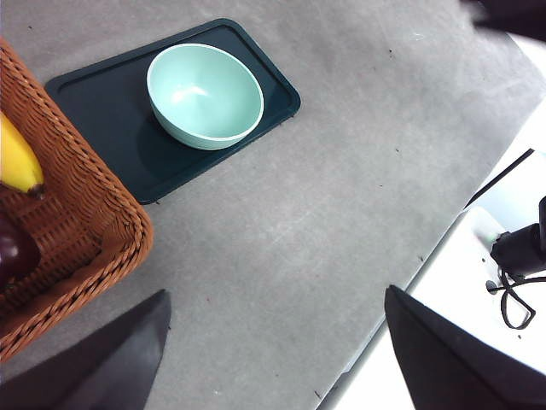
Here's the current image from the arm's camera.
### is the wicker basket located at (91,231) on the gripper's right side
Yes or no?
no

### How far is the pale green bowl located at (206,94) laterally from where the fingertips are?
4 inches left

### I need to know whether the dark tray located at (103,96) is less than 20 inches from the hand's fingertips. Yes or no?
yes

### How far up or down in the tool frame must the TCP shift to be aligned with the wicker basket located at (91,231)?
3 inches down

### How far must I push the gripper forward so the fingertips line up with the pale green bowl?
15 inches

